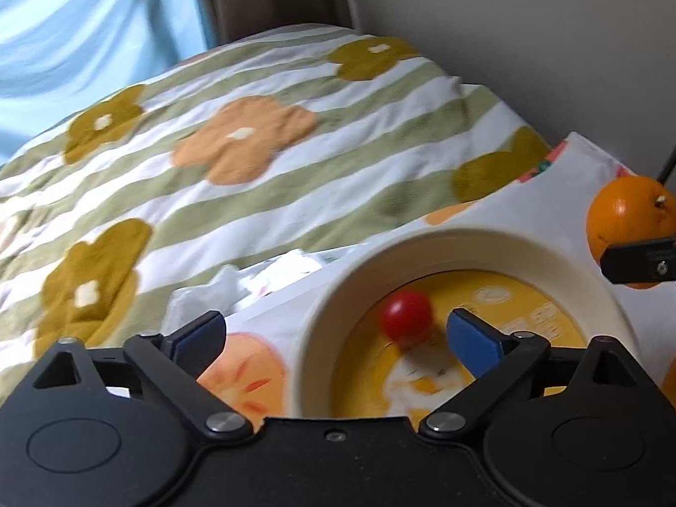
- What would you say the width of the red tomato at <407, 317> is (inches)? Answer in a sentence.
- The red tomato at <407, 317> is approximately 1.2 inches in width.
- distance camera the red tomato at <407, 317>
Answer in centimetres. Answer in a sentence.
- The z-distance from the camera to the red tomato at <407, 317> is 20.1 centimetres.
